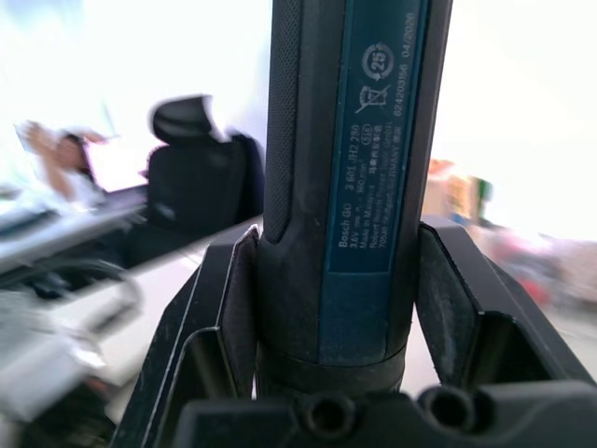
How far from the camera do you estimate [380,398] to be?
0.05m

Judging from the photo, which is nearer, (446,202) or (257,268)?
(257,268)

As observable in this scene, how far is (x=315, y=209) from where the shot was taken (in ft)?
0.23

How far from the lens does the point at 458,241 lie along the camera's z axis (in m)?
0.07

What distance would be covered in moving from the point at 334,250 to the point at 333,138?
0.02 meters

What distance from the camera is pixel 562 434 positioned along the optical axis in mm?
44

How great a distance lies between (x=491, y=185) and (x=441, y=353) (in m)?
0.61

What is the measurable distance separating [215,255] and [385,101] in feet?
0.15

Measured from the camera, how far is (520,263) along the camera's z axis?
423 millimetres

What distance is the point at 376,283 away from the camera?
7.6 centimetres

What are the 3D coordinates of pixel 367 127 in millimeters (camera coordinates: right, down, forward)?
(12, -17, 65)

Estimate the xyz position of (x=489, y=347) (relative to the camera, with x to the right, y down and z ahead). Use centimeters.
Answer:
(3.2, 2.1, 6.0)

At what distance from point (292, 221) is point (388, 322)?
31 millimetres

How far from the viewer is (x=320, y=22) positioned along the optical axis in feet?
0.20

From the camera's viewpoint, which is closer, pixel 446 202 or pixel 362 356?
pixel 362 356

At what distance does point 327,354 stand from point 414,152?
0.05m

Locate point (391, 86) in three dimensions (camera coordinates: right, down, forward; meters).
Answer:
(0.016, -0.024, 0.064)

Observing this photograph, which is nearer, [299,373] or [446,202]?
[299,373]

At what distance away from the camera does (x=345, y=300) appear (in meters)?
0.08

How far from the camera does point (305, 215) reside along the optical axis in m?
0.07
